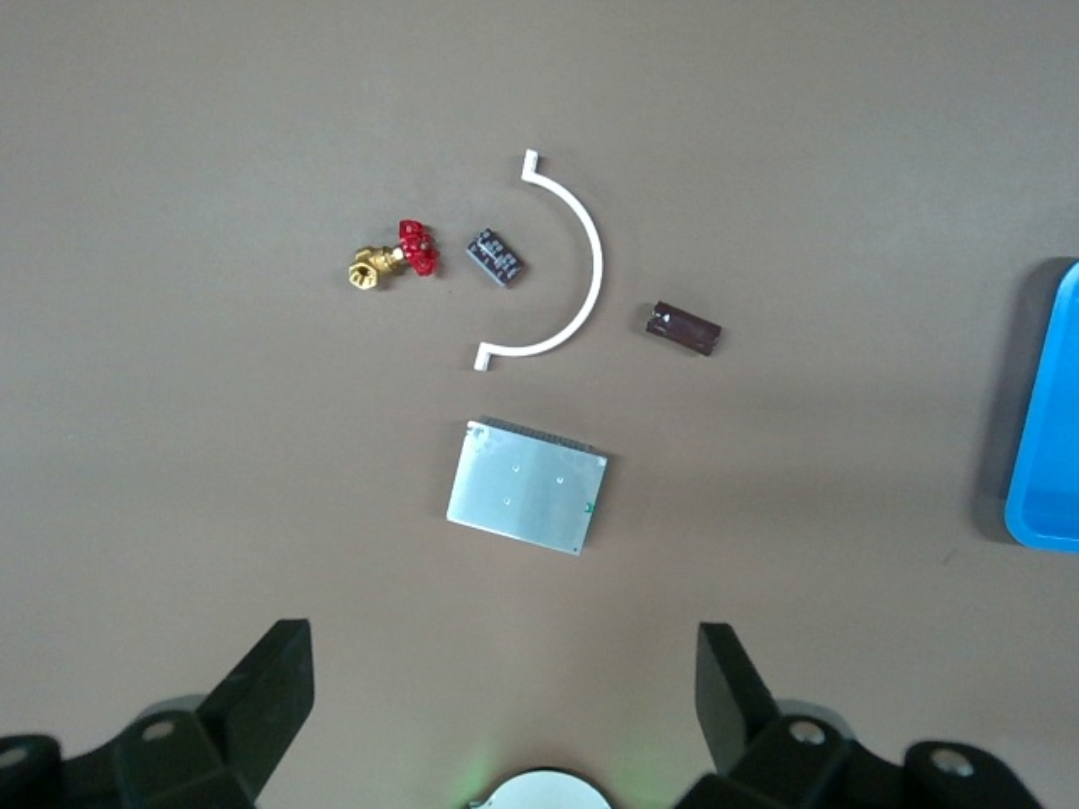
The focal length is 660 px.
Tell me how wide the silver box is. (in cm)
12.8
